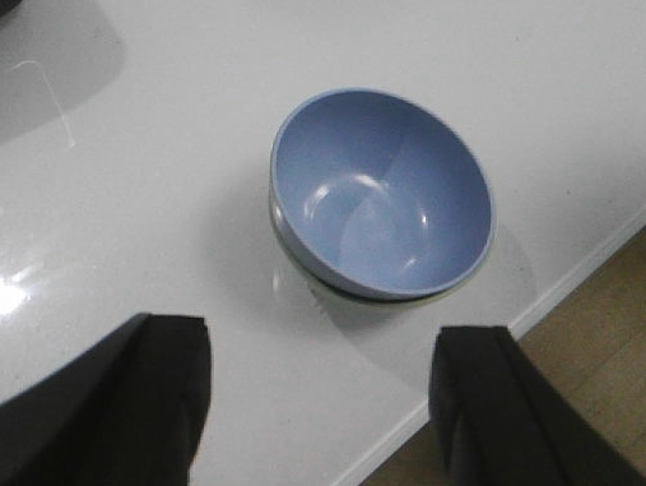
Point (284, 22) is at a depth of 19.8 in.
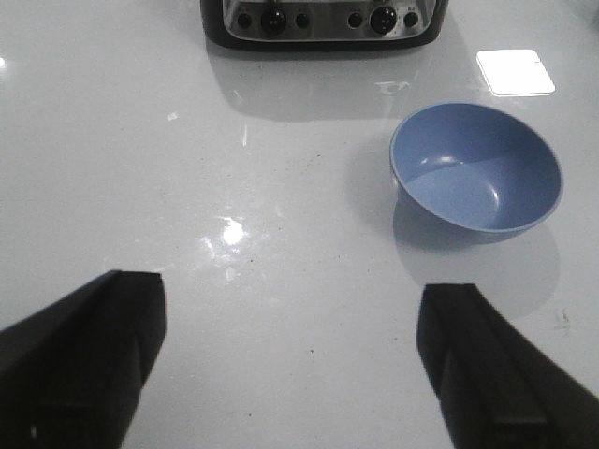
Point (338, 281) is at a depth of 14.4 in.
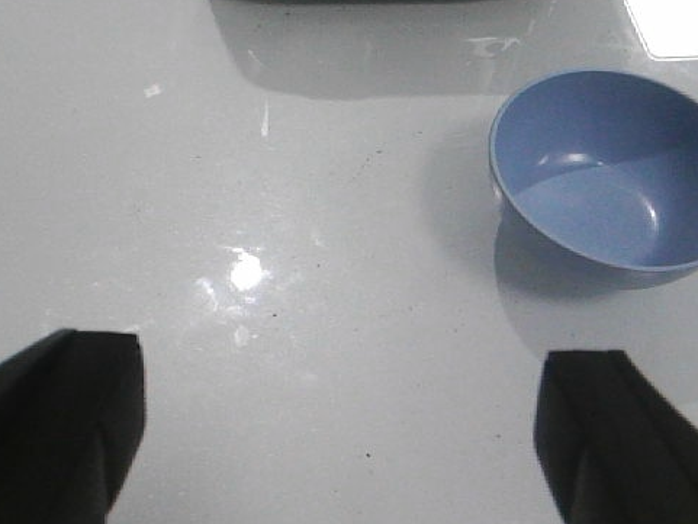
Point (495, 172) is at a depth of 14.0 in.
